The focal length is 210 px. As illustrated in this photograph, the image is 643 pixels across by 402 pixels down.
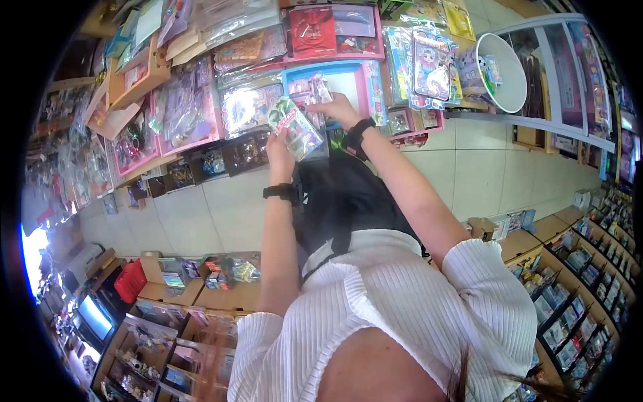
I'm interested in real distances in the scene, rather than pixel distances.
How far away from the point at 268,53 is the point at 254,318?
51.9cm

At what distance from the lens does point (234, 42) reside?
12.15 inches

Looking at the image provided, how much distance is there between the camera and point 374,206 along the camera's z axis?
0.486m

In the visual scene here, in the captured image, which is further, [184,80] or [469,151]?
[469,151]

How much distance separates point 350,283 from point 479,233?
155.9 centimetres

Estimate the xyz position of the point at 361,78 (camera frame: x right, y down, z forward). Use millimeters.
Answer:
(64, -313, 430)

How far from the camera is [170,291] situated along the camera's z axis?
1.225 meters

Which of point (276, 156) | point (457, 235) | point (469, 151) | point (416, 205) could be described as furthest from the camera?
point (469, 151)

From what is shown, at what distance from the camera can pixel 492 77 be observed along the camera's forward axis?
347 mm

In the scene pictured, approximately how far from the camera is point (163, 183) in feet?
3.228

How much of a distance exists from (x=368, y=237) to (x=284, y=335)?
0.240 m

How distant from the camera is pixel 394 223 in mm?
417

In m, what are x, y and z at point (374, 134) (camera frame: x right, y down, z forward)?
(0.073, -0.135, 0.365)

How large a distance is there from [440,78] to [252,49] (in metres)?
0.436

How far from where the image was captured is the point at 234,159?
3.654 feet

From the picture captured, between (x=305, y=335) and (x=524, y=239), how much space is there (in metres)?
2.520

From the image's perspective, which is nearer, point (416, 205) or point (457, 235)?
point (457, 235)

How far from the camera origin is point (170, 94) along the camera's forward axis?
1.086ft

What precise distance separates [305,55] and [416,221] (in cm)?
42.6

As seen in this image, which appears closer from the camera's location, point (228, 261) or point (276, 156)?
point (276, 156)

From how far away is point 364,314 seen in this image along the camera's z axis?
0.616 ft

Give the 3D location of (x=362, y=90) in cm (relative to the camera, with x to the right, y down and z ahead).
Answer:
(6.8, -28.6, 44.5)

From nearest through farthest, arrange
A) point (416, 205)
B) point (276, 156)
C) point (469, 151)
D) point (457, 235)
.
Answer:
point (457, 235) < point (416, 205) < point (276, 156) < point (469, 151)
